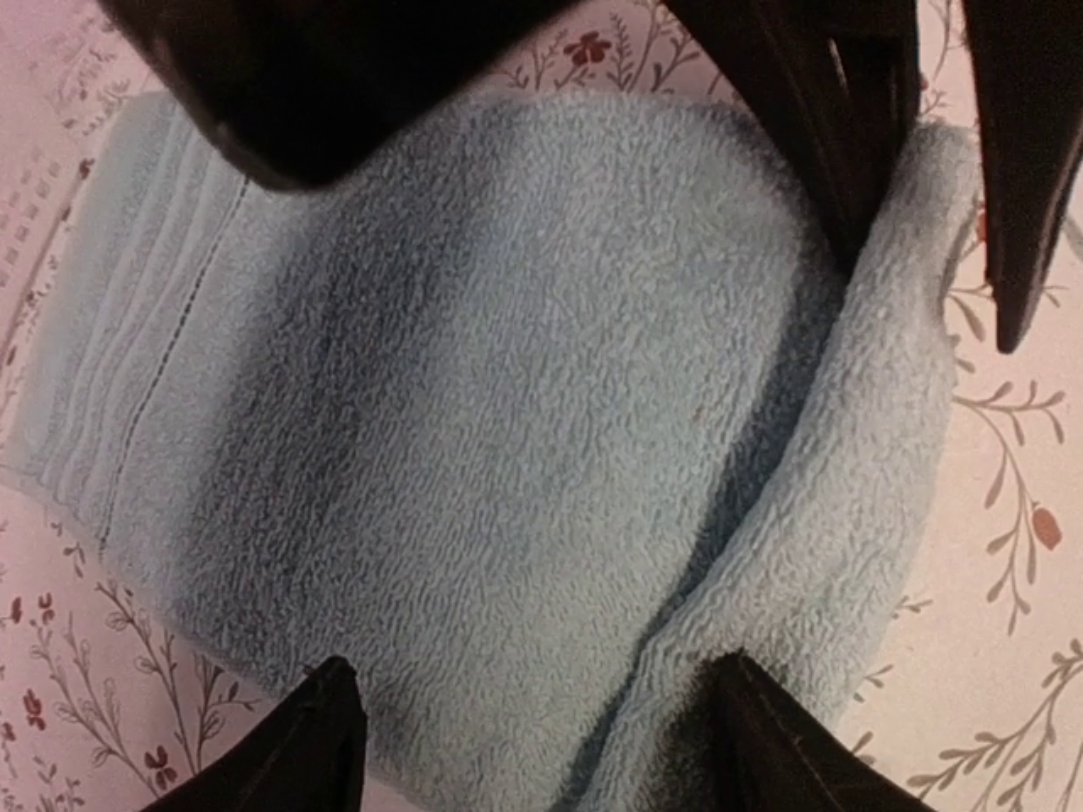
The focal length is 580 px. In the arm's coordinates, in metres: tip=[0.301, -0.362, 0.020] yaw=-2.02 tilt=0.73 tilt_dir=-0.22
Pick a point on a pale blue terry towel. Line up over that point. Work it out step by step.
Pale blue terry towel: at (528, 422)
Spot straight below the gripper: (546, 681)
Gap right in the picture ≈ -0.004 m
Gap up in the picture ≈ 0.051 m
Picture right, in the arm's axes = (cos(yaw), sin(yaw)) = (cos(-2.02), sin(-2.02)) = (-0.434, -0.901)
Picture up, in the arm's axes = (-sin(yaw), cos(yaw)) = (0.901, -0.434)
Move = gap right × picture right + gap up × picture up = -0.004 × (-0.434, -0.901) + 0.051 × (0.901, -0.434) = (0.048, -0.019) m
Target = tip + move = (0.301, -0.362) + (0.048, -0.019) = (0.349, -0.381) m
Distance to move = √(0.048² + (-0.019)²) = 0.052 m
Lined up already (within 0.02 m)? 0.052 ≥ 0.02, so no
